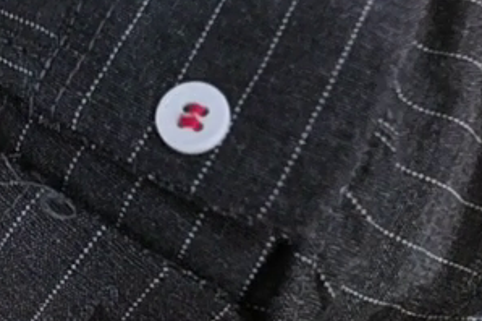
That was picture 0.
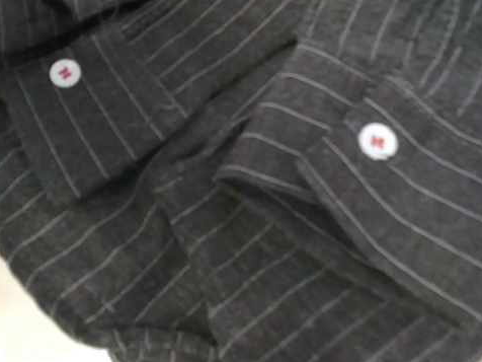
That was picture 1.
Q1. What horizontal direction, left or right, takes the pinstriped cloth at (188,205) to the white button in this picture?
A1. right

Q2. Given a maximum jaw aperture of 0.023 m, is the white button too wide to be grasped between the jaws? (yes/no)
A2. no

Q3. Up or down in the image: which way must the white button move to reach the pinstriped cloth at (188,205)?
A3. down

